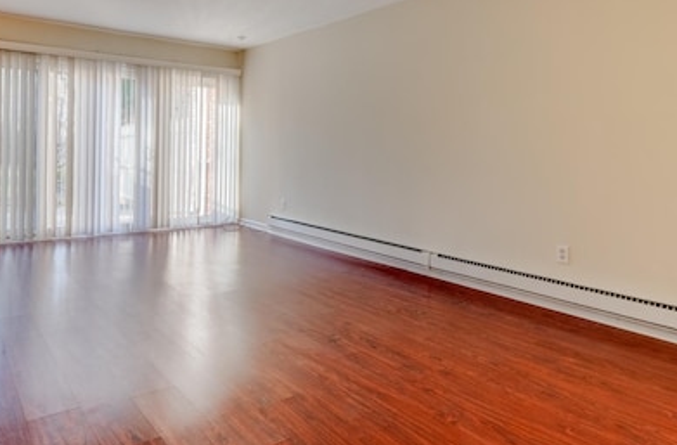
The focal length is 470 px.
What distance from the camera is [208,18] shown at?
470 centimetres

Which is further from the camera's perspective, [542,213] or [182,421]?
[542,213]

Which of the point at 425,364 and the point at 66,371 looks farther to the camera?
the point at 425,364

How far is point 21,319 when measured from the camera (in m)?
2.80

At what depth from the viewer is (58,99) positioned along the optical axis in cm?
487

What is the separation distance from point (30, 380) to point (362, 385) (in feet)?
5.28

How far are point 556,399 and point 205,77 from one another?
5394mm

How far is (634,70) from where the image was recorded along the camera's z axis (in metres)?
3.23

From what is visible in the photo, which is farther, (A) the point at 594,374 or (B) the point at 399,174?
(B) the point at 399,174

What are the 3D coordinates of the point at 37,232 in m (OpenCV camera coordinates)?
(-3.44, 0.13, 4.91)

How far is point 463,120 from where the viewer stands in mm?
4101

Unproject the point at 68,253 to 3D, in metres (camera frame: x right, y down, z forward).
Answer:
(-2.78, 0.32, 4.48)

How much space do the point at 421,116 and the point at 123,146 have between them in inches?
142

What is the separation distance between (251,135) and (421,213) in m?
2.97

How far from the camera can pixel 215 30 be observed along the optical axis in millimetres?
5225

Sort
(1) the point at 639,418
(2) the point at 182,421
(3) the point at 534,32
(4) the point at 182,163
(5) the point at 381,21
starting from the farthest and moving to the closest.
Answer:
(4) the point at 182,163 → (5) the point at 381,21 → (3) the point at 534,32 → (1) the point at 639,418 → (2) the point at 182,421

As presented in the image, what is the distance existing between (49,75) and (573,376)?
17.9 feet

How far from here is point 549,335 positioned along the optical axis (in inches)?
128

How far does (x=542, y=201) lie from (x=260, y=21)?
10.9 feet

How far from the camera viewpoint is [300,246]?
18.1 feet

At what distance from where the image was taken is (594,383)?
2645 mm

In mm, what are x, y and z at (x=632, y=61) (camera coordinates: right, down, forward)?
(1833, -1043, 3234)

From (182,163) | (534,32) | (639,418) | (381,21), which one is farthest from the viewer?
(182,163)
